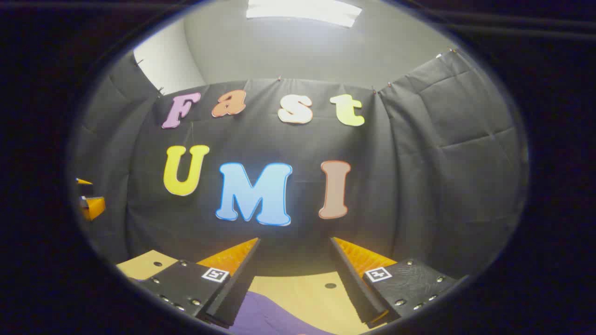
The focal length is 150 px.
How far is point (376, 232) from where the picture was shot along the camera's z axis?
0.719m

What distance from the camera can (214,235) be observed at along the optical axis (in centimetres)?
61.2

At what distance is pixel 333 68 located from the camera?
4.330ft

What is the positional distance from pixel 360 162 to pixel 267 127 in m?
0.598

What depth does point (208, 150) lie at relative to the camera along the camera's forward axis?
0.715 metres

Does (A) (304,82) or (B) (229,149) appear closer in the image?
(B) (229,149)

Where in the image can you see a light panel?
(302, 11)

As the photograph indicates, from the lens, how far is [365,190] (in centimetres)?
78.8

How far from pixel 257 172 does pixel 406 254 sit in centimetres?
99.8

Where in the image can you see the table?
[144, 263]

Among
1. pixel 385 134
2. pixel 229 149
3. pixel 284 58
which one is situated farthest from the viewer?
pixel 284 58

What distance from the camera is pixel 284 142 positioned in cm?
79.4

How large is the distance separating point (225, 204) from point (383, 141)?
1021 mm

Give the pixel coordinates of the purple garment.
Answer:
(265,316)

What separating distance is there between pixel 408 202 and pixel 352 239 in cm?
40.3

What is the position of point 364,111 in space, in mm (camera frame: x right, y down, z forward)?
(493, -511, 965)

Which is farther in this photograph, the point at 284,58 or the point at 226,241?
the point at 284,58

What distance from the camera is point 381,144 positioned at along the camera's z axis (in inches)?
33.20

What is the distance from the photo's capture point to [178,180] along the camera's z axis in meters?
0.646

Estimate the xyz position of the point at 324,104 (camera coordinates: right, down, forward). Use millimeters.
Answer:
(181, -528, 935)
